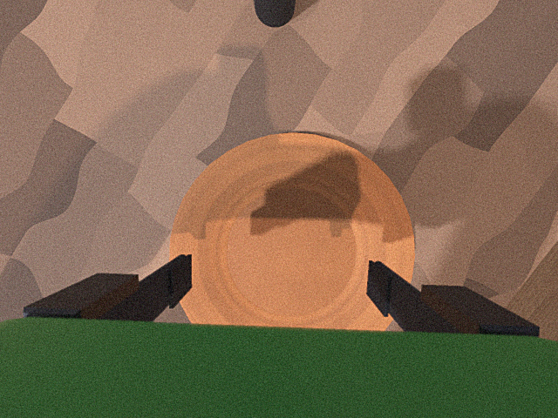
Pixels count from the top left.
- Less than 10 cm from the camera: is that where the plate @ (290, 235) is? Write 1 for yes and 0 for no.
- 0
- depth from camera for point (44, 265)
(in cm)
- 18.9 cm.
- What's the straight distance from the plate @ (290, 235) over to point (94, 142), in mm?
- 187 mm.
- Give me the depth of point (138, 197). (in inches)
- 7.3 in.
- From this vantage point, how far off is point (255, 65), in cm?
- 17.7 cm.
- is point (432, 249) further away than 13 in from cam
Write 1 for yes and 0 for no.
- 0
